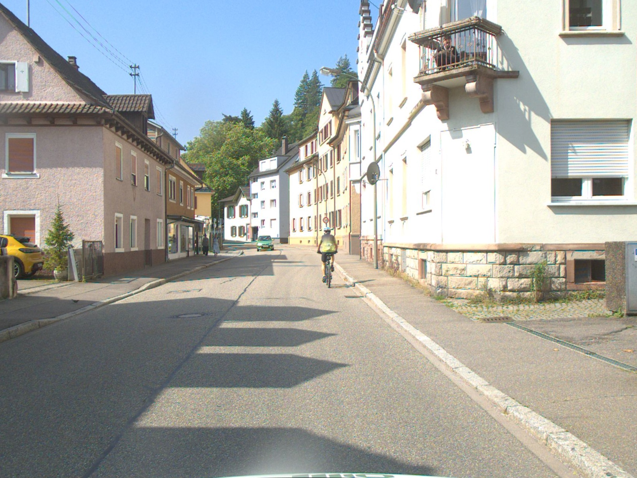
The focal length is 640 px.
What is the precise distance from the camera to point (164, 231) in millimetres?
34969

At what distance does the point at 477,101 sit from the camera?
1430 cm

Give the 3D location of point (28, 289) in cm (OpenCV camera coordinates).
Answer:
(-821, 137, 1807)

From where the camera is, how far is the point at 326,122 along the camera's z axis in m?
64.7

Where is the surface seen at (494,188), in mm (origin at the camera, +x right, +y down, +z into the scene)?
(3843, -1043, 14067)

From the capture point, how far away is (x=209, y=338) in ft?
31.5

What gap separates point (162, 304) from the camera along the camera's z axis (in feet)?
50.6

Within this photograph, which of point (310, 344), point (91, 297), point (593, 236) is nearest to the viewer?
point (310, 344)

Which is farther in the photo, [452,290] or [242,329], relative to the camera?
[452,290]

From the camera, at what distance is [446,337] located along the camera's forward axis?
9.68 m

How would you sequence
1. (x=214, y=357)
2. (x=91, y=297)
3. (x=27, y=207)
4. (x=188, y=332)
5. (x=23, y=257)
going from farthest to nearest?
(x=27, y=207) > (x=23, y=257) > (x=91, y=297) > (x=188, y=332) > (x=214, y=357)

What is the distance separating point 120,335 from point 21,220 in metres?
15.0

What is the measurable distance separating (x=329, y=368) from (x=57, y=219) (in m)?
16.4

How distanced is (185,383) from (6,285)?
10.6 metres

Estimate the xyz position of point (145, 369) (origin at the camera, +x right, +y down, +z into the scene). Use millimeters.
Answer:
(-2016, 1447, 7462)

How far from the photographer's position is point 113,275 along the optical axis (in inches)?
953

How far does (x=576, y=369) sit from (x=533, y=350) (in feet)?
4.05

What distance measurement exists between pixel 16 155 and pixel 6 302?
992 centimetres

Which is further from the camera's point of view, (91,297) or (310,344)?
(91,297)

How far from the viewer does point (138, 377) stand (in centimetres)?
706

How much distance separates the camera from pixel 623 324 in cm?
1002

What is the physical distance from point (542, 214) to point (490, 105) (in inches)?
98.3

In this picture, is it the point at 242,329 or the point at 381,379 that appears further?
the point at 242,329
